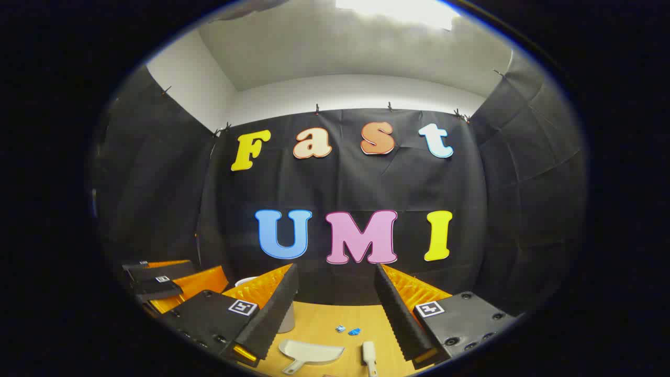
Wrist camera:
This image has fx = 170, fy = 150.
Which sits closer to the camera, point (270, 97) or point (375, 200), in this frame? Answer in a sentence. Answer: The closer one is point (375, 200).
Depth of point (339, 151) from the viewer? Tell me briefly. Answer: About 87.5 cm from the camera.
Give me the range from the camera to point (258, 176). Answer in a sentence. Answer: I'd say 87.1 cm.
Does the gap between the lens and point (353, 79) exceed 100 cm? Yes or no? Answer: Yes.
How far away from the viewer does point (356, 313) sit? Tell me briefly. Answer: Around 63.3 cm.
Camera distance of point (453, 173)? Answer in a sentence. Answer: The depth is 79.0 cm.
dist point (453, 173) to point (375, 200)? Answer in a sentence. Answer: I'd say 51.9 cm.
